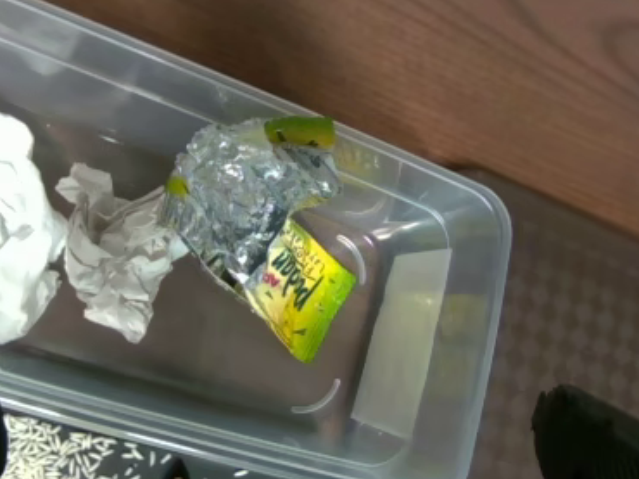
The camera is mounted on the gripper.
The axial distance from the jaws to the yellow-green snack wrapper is 18.0 centimeters.
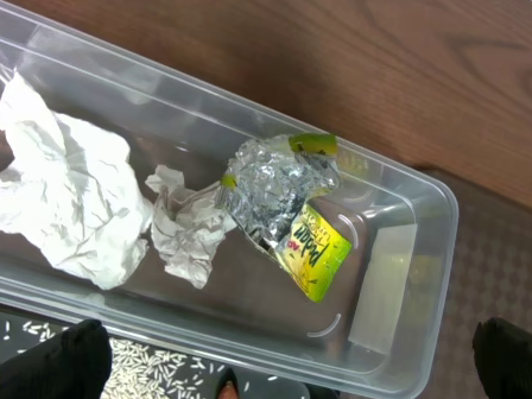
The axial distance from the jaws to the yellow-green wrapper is 18.2 centimeters.
